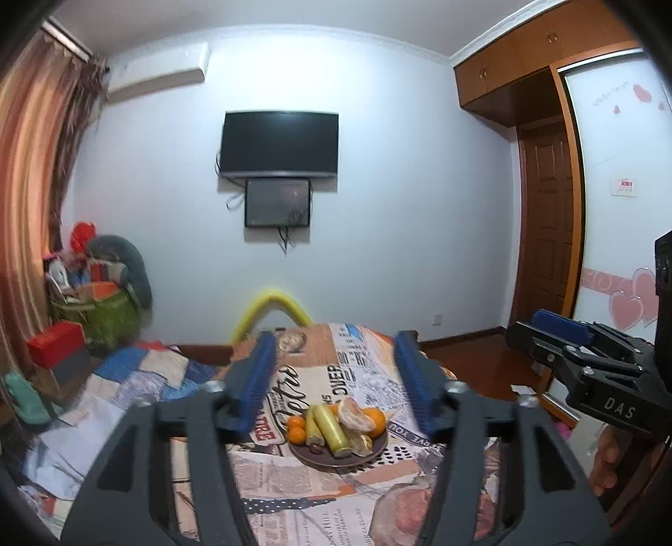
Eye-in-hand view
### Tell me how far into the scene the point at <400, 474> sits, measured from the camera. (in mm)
Approx. 330 millimetres

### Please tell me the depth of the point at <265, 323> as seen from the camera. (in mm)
Approx. 1651 millimetres

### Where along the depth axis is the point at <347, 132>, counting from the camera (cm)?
Approx. 156.3 centimetres

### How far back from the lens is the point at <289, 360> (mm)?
Approx. 724 millimetres

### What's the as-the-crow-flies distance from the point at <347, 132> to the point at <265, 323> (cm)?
Approx. 139.7 centimetres

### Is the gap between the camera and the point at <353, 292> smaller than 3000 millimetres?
Yes

